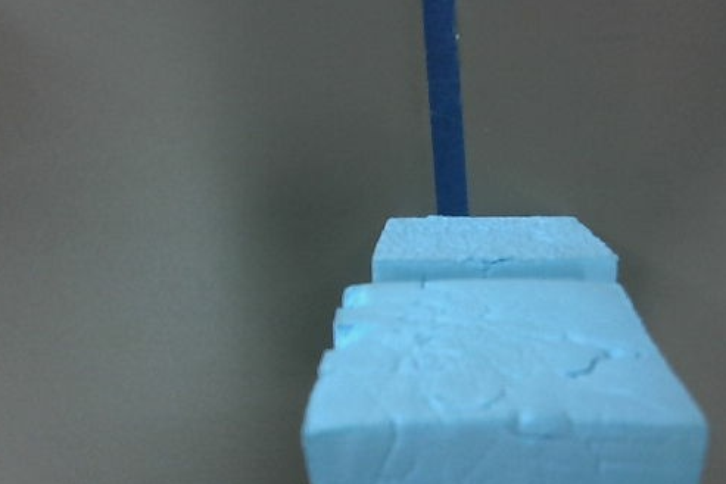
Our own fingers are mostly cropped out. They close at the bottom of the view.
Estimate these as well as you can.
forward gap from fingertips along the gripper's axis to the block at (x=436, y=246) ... 0.025m
